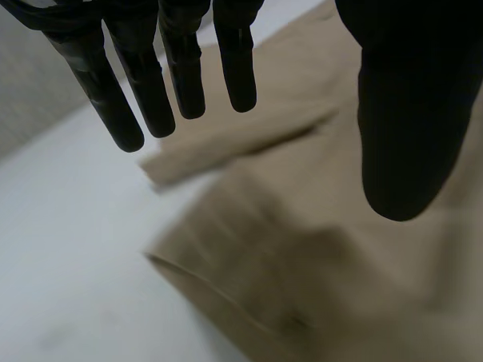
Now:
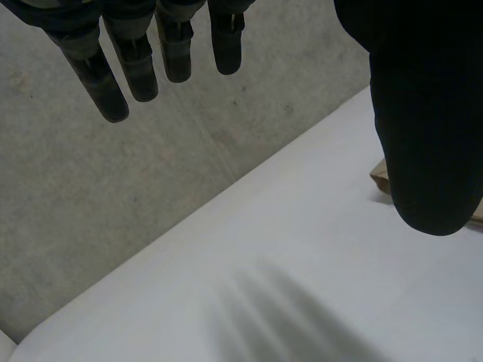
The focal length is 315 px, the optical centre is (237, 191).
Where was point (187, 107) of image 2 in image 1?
out of view
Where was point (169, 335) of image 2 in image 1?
[91, 197]
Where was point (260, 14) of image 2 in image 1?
out of view
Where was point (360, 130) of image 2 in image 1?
[280, 18]
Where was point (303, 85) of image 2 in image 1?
out of view
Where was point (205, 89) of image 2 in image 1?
out of view
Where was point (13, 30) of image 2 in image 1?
out of view
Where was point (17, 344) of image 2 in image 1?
out of view
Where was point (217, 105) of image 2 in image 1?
out of view
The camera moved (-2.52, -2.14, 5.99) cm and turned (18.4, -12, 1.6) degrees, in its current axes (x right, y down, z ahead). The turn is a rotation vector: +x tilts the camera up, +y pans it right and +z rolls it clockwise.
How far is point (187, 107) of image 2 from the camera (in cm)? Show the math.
Same point in image 1: out of view, so can't triangulate
Depth by eye ≈ 69.1 cm
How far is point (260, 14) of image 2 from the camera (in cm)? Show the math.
Same point in image 1: out of view, so can't triangulate
Depth by eye ≈ 71.7 cm
